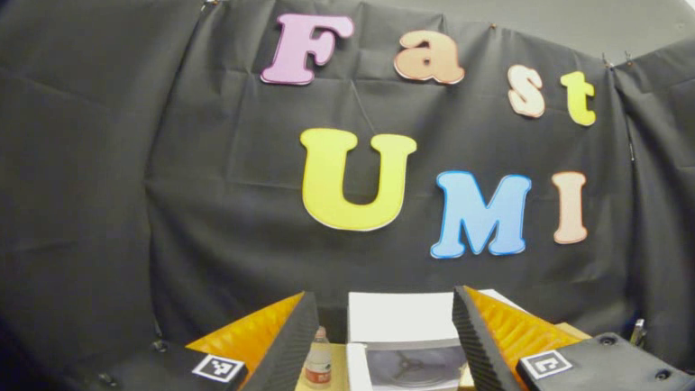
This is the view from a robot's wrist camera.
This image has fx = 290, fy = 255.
Prompt: Estimate how far from the lens the spot at pixel x=550, y=309 is. Report lengths in cm. Tell me briefly.
Response: About 81.4 centimetres from the camera.

Prompt: What's the z-distance of the spot at pixel x=535, y=110 from the camera? Report lengths in cm. Tell me briefly.
Response: Close to 88.0 centimetres.

Prompt: How far away does the spot at pixel x=412, y=24 sit from the point where this was shot? Report lengths in cm. Tell me briefly.
Response: Roughly 90.6 centimetres.

Prompt: Is the spot at pixel x=388, y=161 nearer to the camera than the spot at pixel x=521, y=20, or the other way round? Answer in a sentence.
Response: It's the spot at pixel x=388, y=161.

